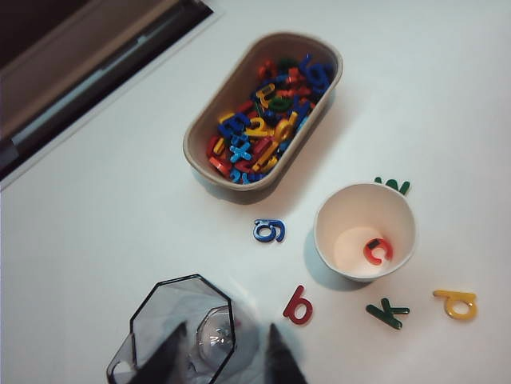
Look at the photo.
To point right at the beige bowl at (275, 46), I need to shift 2.1 centimeters right and 2.6 centimeters up.
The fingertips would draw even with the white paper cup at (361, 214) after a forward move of 20.4 centimeters.
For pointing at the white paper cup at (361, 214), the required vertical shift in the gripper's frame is down.
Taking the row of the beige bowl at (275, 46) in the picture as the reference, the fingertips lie below it.
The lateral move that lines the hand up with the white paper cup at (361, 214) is 9.4 centimeters right.
